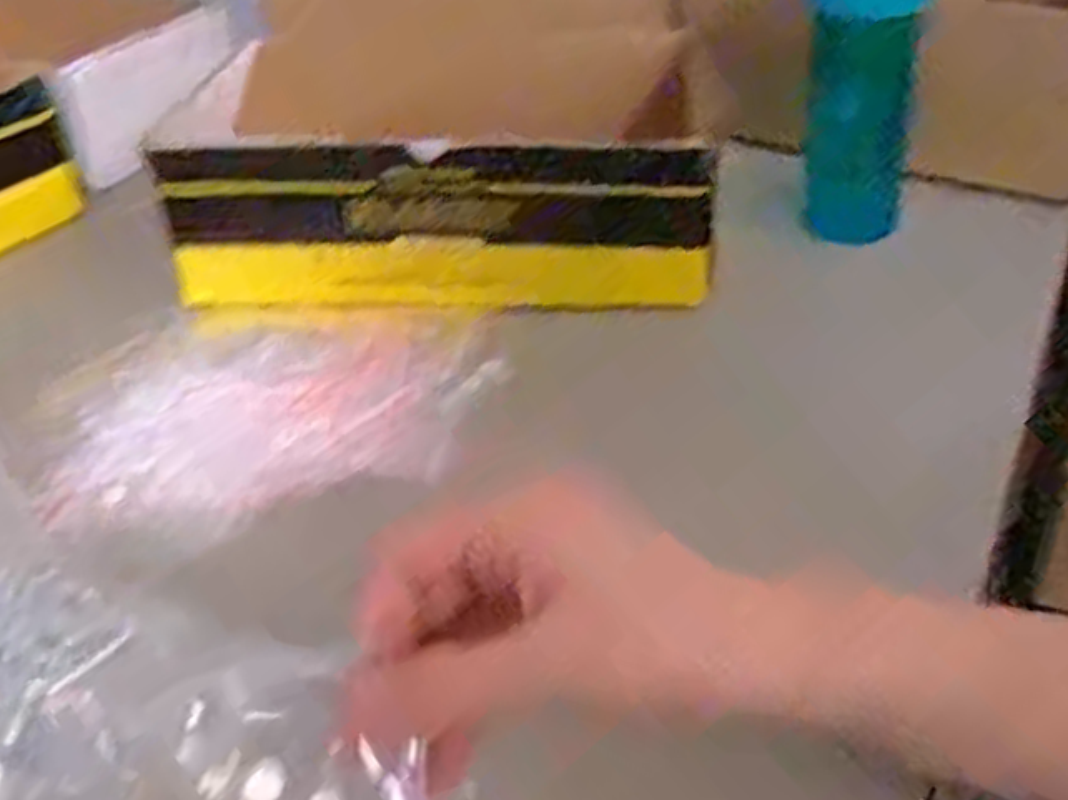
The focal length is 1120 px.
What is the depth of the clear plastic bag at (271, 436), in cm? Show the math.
Edge pixels: (52, 392), (496, 383)
True span ≈ 22.2 cm
Span in pixels = sqrt((496 - 52)^2 + (392 - 383)^2) = 444 px
Distance from the camera = focal length * true span / span in pixels = 1120 * 22.2 / 444 = 56.0 cm
